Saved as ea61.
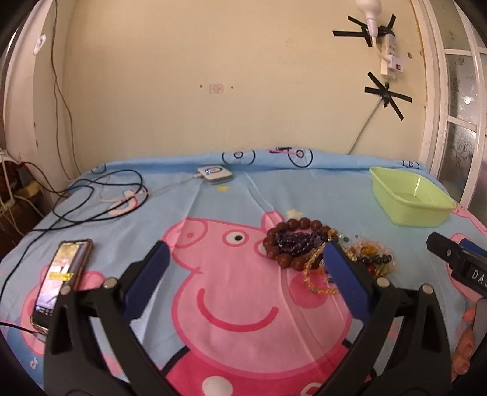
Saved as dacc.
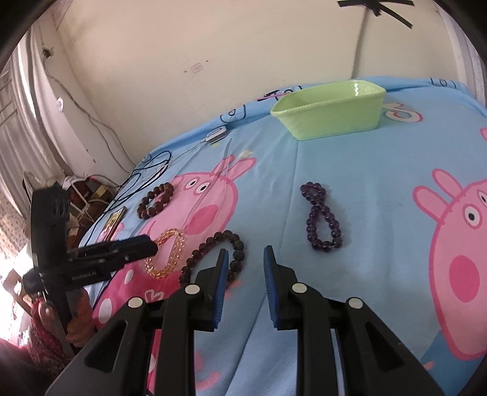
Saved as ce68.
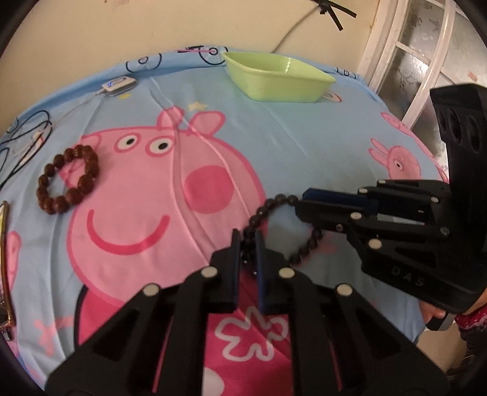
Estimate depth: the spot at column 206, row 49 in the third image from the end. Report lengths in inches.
14.2
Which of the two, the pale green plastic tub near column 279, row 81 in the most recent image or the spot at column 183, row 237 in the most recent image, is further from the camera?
pale green plastic tub near column 279, row 81 in the most recent image
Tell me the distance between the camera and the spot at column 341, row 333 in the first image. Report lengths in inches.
4.5
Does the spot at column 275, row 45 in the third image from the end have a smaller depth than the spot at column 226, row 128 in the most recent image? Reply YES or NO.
NO.
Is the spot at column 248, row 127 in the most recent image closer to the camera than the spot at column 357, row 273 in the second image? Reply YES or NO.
NO.
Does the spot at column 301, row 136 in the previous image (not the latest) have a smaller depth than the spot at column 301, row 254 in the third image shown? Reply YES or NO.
NO.
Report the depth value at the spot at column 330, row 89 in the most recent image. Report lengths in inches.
14.8
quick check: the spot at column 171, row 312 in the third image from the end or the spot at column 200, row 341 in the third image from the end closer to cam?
spot at column 200, row 341 in the third image from the end
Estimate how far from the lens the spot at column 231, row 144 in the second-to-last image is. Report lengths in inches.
14.6
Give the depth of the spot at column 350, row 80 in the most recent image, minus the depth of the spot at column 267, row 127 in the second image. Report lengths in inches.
3.6
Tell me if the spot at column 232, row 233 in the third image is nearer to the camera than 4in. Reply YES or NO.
NO.
